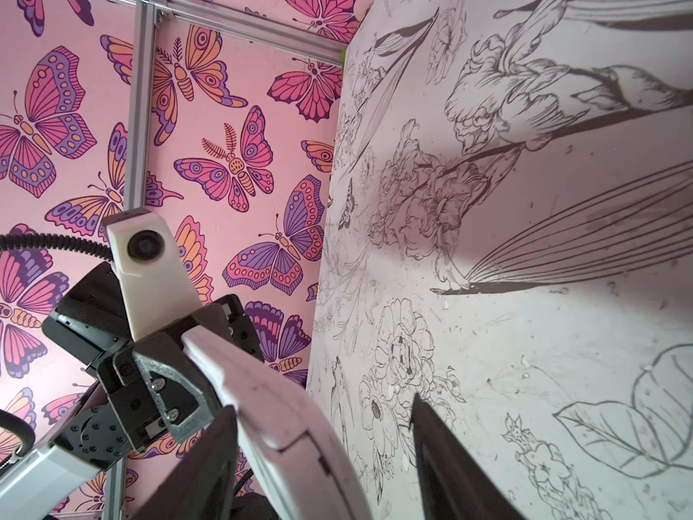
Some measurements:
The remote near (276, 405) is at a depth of 8.7 cm.
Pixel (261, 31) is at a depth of 58.0 cm.
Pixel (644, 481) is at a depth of 12.3 cm.
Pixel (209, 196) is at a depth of 60.5 cm.
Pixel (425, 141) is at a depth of 28.8 cm.
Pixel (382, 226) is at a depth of 35.9 cm.
